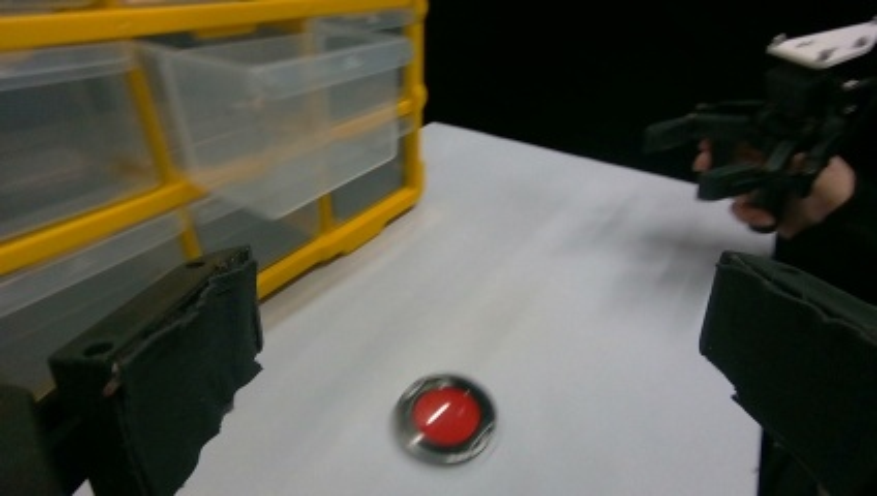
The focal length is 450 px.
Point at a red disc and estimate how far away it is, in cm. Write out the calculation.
Position in the image: (445, 414)
Edge pixels: (420, 429), (475, 401)
Span in pixels = √((475 − 420)² + (429 − 401)²) = 62 px
Physical span ≈ 3.9 cm
Depth = focal length × physical span / span in pixels = 450 × 3.9 / 62 = 28.3 cm
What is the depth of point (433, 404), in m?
0.281
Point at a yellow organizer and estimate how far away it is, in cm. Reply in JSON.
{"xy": [172, 131], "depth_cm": 25.2}
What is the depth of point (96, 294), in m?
0.260
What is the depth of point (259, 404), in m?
0.286
